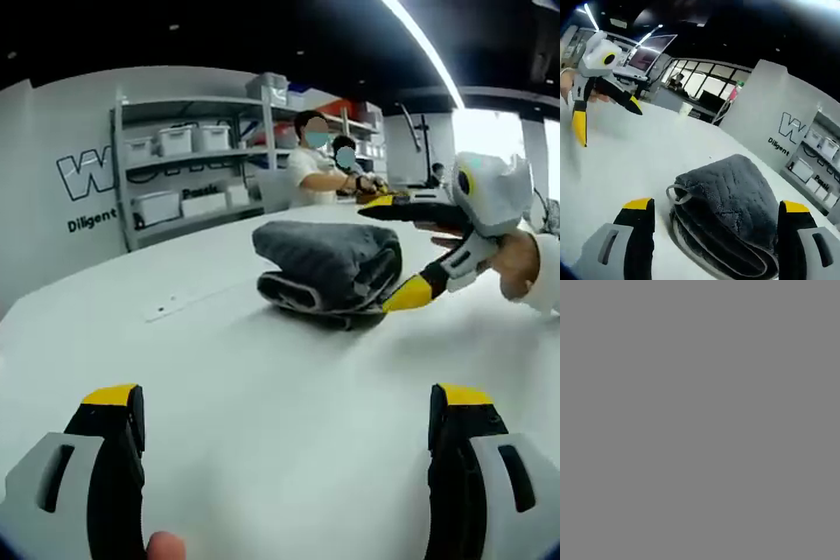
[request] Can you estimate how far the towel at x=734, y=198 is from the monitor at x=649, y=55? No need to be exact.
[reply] 65cm
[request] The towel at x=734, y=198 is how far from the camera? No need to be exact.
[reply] 12cm
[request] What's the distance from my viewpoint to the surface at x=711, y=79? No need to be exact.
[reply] 416cm
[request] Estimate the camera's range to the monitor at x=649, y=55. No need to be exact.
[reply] 46cm
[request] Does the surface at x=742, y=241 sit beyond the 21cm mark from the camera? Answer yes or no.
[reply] no
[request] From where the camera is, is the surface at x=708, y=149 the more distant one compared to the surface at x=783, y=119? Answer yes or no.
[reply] no
